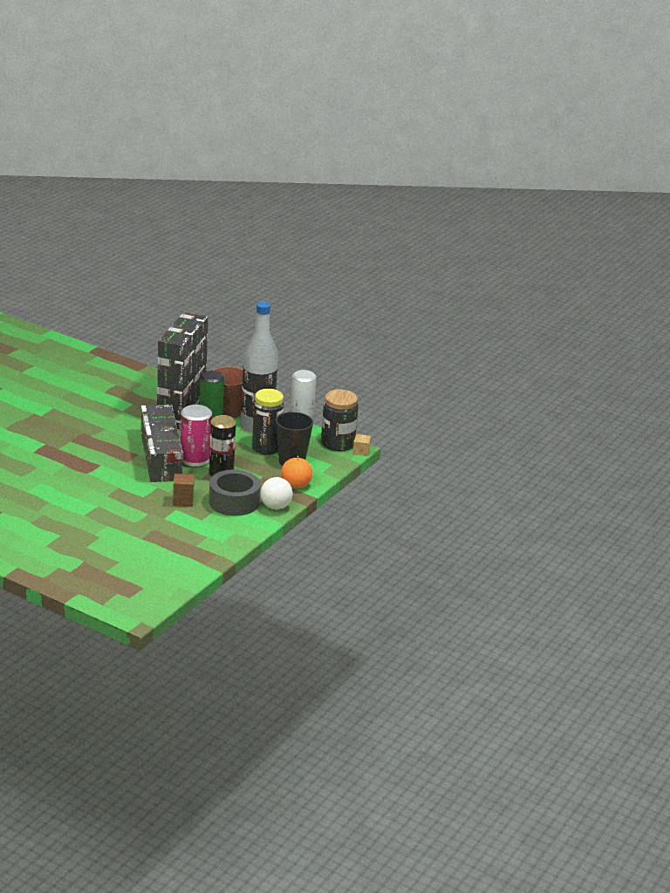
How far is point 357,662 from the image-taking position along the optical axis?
417.9 cm

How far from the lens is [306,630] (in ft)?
14.04

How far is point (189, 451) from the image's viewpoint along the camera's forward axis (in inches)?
142.66

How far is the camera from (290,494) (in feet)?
11.48

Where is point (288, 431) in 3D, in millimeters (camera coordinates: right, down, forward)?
(-100, -33, 3610)

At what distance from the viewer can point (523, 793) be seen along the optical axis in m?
3.80

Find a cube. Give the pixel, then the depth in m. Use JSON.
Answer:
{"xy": [361, 445], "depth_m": 3.726}

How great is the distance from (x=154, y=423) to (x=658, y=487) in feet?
6.31

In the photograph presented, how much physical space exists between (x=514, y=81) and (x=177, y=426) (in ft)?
11.64

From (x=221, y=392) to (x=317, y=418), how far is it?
1.52m

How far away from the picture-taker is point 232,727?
3930 millimetres

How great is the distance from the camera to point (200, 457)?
3.63 m

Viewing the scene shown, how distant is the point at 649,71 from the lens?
688.5cm

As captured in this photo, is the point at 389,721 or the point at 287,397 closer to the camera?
the point at 389,721

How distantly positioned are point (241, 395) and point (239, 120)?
10.586 feet

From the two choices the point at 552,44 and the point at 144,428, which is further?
the point at 552,44

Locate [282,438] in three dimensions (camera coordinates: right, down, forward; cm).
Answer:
(-11.3, -1.8, 363.0)

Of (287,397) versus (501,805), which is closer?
(501,805)
